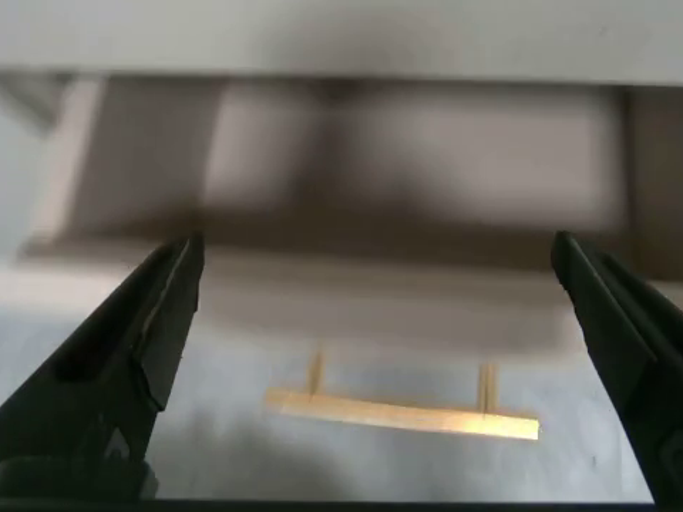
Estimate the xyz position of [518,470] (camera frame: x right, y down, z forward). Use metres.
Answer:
(0.236, 0.285, 0.617)

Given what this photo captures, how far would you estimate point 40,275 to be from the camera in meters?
0.219

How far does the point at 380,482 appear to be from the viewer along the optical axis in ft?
2.023

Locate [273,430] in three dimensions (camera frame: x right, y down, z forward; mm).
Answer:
(-93, 241, 646)

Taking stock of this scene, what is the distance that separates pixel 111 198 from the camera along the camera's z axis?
0.258 m

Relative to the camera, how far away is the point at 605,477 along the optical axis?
0.600 m

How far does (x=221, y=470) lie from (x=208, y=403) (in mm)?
92

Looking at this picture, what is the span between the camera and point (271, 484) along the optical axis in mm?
631

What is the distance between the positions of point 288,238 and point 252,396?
0.376m

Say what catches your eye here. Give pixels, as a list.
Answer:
- gold handle (400,413)

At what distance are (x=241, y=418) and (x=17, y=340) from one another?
0.396m

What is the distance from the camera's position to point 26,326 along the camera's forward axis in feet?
2.452

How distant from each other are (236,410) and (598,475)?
0.491 meters

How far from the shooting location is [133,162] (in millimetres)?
275

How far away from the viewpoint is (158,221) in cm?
30.8
